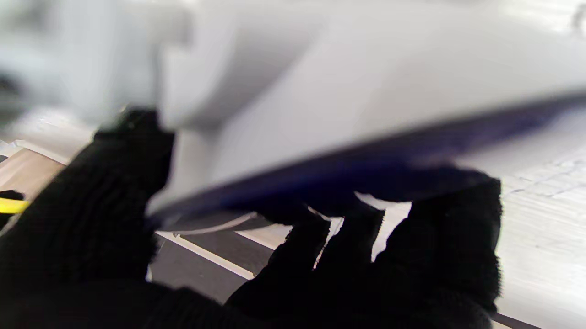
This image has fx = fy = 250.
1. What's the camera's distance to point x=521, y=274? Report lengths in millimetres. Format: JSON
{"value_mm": 226}
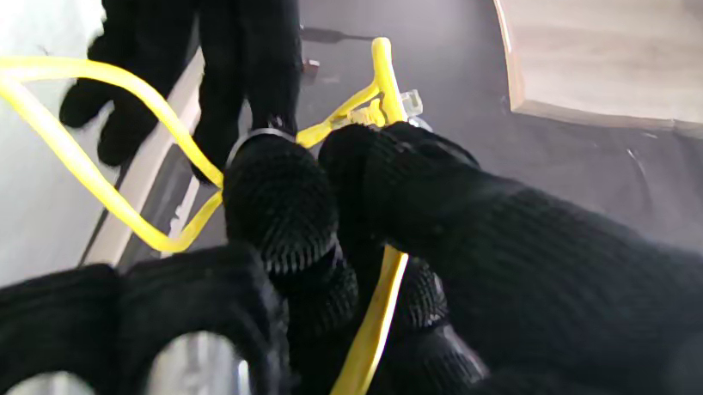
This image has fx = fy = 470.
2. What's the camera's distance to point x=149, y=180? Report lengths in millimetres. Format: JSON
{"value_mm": 625}
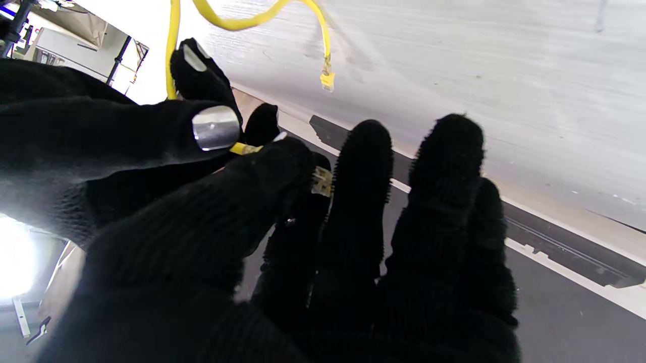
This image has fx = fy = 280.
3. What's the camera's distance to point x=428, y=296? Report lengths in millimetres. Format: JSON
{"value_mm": 89}
